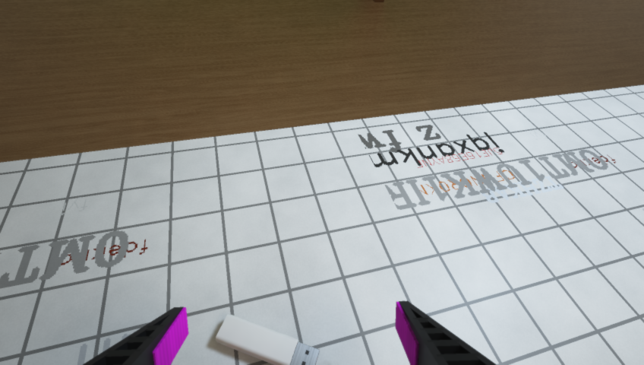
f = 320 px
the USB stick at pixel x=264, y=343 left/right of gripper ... Left
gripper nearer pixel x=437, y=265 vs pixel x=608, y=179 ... Pixel x=437, y=265
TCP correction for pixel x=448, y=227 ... 10.5cm right, 1.1cm up
